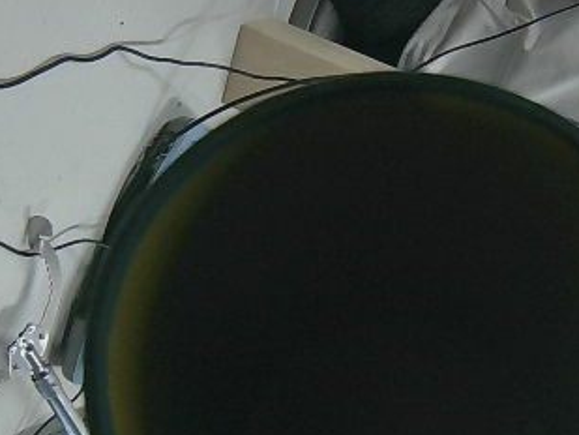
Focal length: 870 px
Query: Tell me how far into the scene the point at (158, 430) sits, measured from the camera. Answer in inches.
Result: I'd say 5.0in.
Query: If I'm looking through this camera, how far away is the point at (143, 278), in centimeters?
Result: That's 12.0cm.
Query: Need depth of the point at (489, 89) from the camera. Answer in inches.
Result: I'd estimate 4.6in.
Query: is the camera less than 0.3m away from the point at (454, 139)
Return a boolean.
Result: true
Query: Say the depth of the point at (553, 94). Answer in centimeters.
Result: It's 130.7cm away.
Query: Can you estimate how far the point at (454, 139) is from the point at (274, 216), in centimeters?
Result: Close to 3.3cm.
